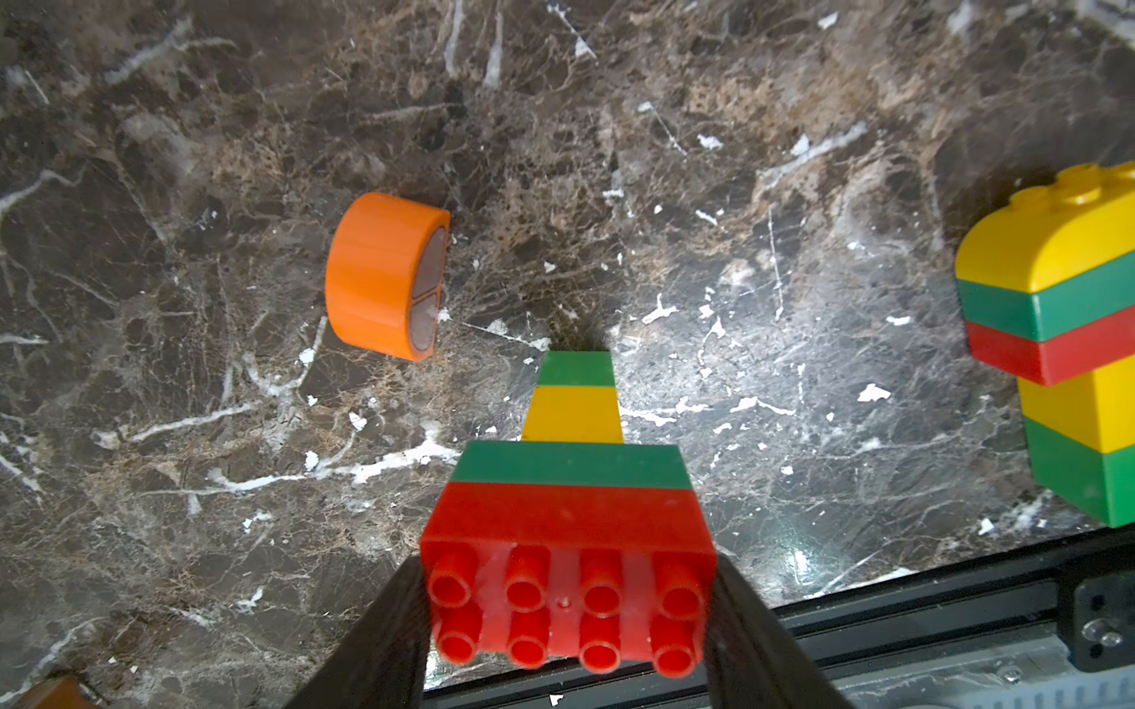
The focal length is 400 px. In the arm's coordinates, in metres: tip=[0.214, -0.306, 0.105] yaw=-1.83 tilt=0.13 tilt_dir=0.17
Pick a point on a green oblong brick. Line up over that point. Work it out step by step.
Green oblong brick: at (494, 461)
Spot straight below the gripper: (563, 580)
Gap right in the picture ≈ -0.020 m
Gap up in the picture ≈ 0.016 m
Picture right, in the arm's axes = (cos(yaw), sin(yaw)) = (cos(-1.83), sin(-1.83)) = (-0.256, -0.967)
Picture up, in the arm's axes = (-sin(yaw), cos(yaw)) = (0.967, -0.256)
Move = gap right · picture right + gap up · picture up = -0.020 · (-0.256, -0.967) + 0.016 · (0.967, -0.256) = (0.021, 0.015) m
Goal = tip + move = (0.214, -0.306) + (0.021, 0.015) = (0.235, -0.291) m
Length of the move = √(0.021² + 0.015²) = 0.026 m
Already lined up (within 0.02 m)? 0.026 ≥ 0.02, so no
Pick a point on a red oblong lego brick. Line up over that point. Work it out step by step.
Red oblong lego brick: at (999, 350)
Spot straight below the gripper: (563, 580)
Gap right in the picture ≈ 0.176 m
Gap up in the picture ≈ 0.025 m
Picture right, in the arm's axes = (cos(yaw), sin(yaw)) = (cos(-1.83), sin(-1.83)) = (-0.256, -0.967)
Picture up, in the arm's axes = (-sin(yaw), cos(yaw)) = (0.967, -0.256)
Move = gap right · picture right + gap up · picture up = 0.176 · (-0.256, -0.967) + 0.025 · (0.967, -0.256) = (-0.021, -0.177) m
Goal = tip + move = (0.214, -0.306) + (-0.021, -0.177) = (0.193, -0.483) m
Length of the move = √((-0.021)² + (-0.177)²) = 0.178 m
Already lined up (within 0.02 m)? 0.178 ≥ 0.02, so no
